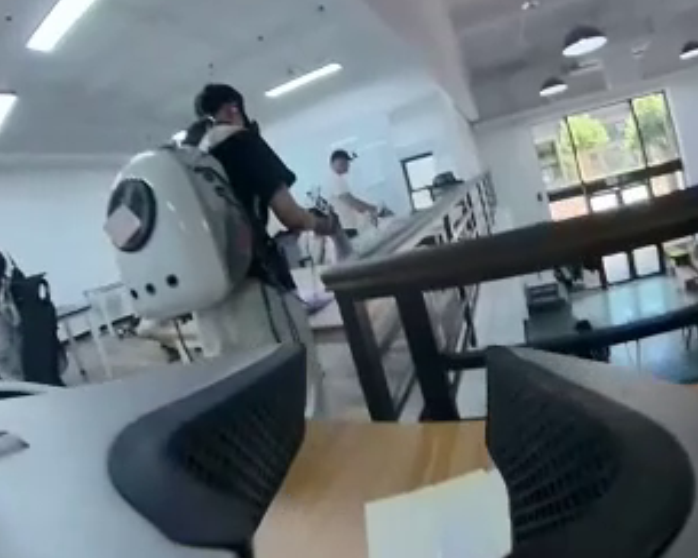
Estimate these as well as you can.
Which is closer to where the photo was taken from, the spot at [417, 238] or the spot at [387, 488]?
the spot at [387, 488]

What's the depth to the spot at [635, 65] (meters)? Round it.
3.9 m

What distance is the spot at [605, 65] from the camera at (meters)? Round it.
4.2 m

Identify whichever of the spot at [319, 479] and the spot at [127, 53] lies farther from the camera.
the spot at [127, 53]

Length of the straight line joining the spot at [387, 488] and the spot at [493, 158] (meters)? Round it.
6.3 m

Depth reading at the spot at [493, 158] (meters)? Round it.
5.7 m

